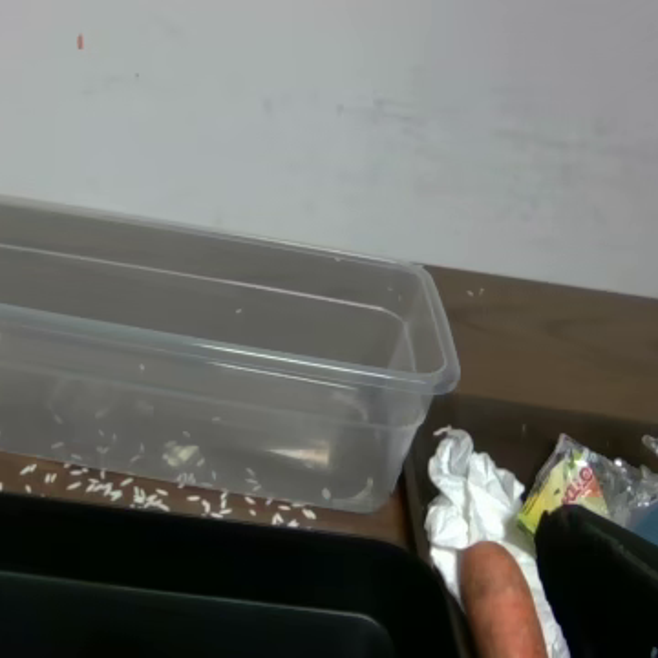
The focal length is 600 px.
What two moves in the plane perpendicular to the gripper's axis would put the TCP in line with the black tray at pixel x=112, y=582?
The gripper should go 6.5 cm left and 14.2 cm down.
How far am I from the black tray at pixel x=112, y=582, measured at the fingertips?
I'd put it at 19.4 cm.
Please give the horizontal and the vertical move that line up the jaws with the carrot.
Jog 10.2 cm right and 14.0 cm down.
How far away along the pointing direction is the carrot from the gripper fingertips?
About 11.0 cm.
